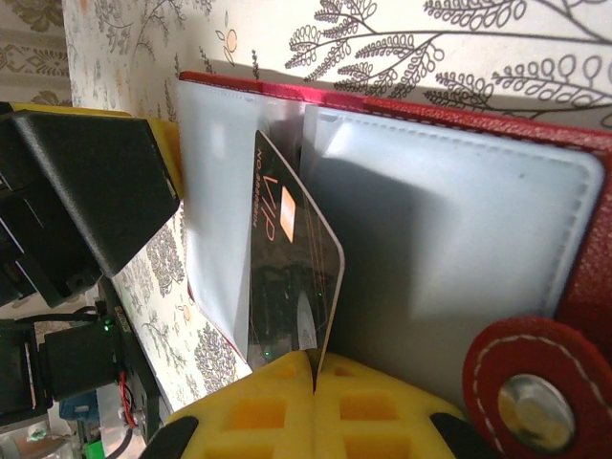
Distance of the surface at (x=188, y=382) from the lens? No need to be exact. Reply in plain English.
About 22 centimeters from the camera.
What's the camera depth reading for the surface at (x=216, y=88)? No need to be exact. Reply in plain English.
It's about 12 centimeters away.
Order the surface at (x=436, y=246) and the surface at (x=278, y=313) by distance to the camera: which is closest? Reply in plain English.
Closer: the surface at (x=436, y=246)
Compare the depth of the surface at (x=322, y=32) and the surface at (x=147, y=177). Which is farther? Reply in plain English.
The surface at (x=147, y=177) lies farther out.
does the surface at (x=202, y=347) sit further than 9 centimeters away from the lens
yep
